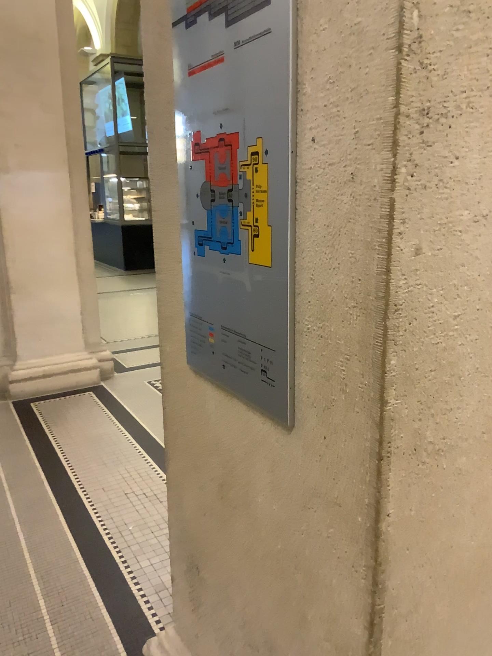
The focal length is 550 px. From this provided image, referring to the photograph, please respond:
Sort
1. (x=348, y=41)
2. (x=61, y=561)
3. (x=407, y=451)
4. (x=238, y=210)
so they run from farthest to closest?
(x=61, y=561), (x=238, y=210), (x=407, y=451), (x=348, y=41)

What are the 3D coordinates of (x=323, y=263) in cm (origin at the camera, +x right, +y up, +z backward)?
(12, 8, -81)

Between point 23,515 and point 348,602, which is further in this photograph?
point 23,515

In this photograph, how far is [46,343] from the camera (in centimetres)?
443

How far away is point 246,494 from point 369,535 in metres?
0.38

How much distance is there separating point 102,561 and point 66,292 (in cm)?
259

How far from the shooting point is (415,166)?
2.27ft

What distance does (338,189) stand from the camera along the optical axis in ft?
2.51

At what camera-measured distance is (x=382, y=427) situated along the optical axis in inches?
30.1

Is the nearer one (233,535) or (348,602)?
(348,602)

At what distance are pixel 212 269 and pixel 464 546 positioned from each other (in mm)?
676

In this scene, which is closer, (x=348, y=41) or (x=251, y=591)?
(x=348, y=41)

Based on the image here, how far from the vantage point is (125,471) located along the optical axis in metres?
3.17

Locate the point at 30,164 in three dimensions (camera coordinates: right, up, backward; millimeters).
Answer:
(-1617, 1184, -4125)

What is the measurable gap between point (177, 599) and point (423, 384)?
121 centimetres

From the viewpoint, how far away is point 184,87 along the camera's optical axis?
1.11m

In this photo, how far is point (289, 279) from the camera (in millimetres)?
889

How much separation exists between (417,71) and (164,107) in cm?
73

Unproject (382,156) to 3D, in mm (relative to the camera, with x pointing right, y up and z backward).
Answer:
(172, 206, -685)

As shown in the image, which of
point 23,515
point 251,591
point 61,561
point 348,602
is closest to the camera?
point 348,602

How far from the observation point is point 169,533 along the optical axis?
1631mm

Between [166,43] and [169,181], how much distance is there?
30cm

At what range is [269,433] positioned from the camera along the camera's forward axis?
3.35 feet
